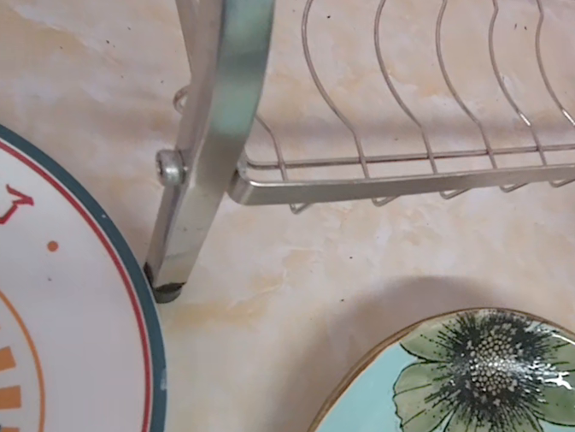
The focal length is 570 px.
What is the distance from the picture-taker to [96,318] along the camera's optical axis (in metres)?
0.201

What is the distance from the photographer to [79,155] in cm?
23.5

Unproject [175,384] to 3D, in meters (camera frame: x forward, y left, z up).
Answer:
(0.212, 0.040, -0.059)

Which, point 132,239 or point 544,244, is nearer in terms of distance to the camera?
point 132,239

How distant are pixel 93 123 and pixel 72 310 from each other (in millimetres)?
75

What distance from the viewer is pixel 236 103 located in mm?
131

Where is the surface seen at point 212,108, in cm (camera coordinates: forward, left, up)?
(13.0, 1.5, 2.0)

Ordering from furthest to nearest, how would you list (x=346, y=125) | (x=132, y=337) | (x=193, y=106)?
(x=346, y=125) > (x=132, y=337) > (x=193, y=106)

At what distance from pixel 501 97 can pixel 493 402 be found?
183 millimetres

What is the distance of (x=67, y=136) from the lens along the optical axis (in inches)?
9.31

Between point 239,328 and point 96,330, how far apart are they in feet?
0.176

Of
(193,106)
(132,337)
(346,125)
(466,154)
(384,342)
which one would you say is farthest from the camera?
(466,154)

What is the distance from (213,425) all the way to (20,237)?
3.49 inches

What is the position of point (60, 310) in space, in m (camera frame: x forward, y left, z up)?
(0.202, 0.075, -0.031)

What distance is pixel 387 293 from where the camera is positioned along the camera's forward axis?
0.858 feet

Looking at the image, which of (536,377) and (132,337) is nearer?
(132,337)

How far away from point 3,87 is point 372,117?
16.0 centimetres

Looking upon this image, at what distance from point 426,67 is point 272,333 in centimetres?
17.5

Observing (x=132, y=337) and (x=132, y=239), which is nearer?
(x=132, y=337)

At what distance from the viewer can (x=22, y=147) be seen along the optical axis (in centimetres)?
21.0

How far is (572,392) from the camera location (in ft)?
0.801

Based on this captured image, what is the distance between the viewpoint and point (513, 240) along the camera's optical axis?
0.305 metres

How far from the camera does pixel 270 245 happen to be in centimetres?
24.9
